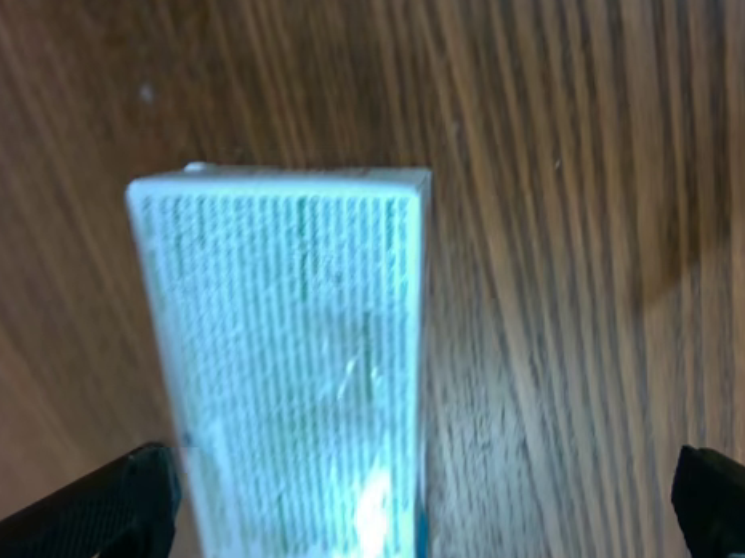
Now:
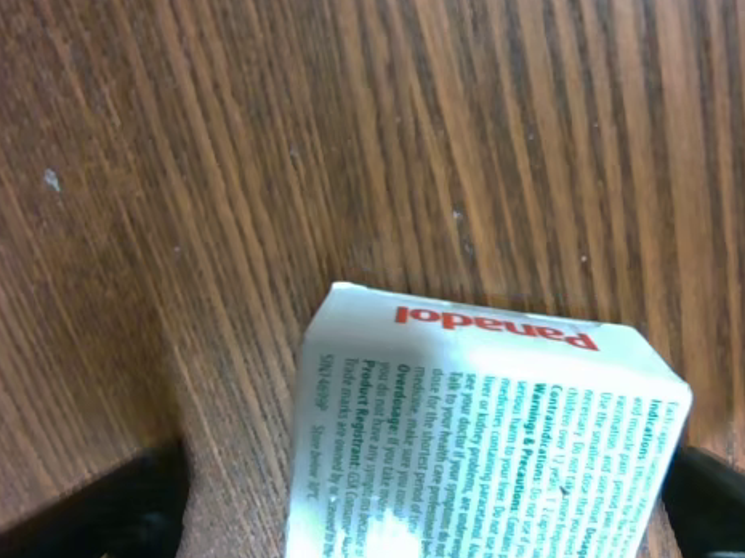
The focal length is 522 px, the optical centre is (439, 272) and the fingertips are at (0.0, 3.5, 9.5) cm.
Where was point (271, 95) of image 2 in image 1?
[312, 27]
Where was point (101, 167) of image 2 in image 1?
[183, 84]
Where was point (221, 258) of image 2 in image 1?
[272, 159]
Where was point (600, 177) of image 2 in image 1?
[571, 97]
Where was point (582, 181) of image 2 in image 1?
[556, 100]
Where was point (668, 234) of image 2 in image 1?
[627, 147]
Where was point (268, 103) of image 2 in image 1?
[310, 33]
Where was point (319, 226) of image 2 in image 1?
[348, 135]
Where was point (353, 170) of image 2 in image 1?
[375, 90]
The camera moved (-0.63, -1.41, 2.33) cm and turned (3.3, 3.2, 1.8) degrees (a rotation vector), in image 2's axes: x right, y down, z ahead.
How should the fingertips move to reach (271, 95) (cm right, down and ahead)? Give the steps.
In image 1: (312, 27)
Lens distortion: small
Corrected for the turn = (312, 27) rotated by (-3.3, -3.2, -1.8) degrees = (277, 64)
Disparity in y = 64 − 95 = -31 px
Pixels from centre = 64 − 272 = -208 px
Depth = (focal length × move down − pixels from centre × move ahead) / disparity = (522 × (-1.41) − (-208) × 2.33) / (-31) = (-736.02 − (-484.64)) / (-31) = -251.38 / (-31) = 8.1 cm
Right of the camera = (x − centre x) × depth / focal length = (271 − 439) × 8.1 / 522 = -2.6 cm
Down from the camera = (y − centre y) × depth / focal length = (95 − 272) × 8.1 / 522 = -2.7 cm
Offset = (right, down, depth) − fingertips = (-2.6, -2.7, 8.1) − (0.0, 3.5, 9.5) = (-2.6, -6.2, -1.4) cm
Would the fingertips close on that exact spot? no
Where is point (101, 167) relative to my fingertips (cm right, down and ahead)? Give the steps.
In image 1: (183, 84)
Lens distortion: small
Corrected for the turn = (183, 84) rotated by (-3.3, -3.2, -1.8) degrees = (146, 121)
Disparity in y = 121 − 167 = -46 px
Pixels from centre = 121 − 272 = -151 px
Depth = (focal length × move down − pixels from centre × move ahead) / disparity = (522 × (-1.41) − (-151) × 2.33) / (-46) = (-736.02 − (-351.83)) / (-46) = -384.19 / (-46) = 8.4 cm
Right of the camera = (x − centre x) × depth / focal length = (101 − 439) × 8.4 / 522 = -5.4 cm
Down from the camera = (y − centre y) × depth / focal length = (167 − 272) × 8.4 / 522 = -1.7 cm
Offset = (right, down, depth) − fingertips = (-5.4, -1.7, 8.4) − (0.0, 3.5, 9.5) = (-5.4, -5.2, -1.1) cm
Would the fingertips close on that exact spot? no
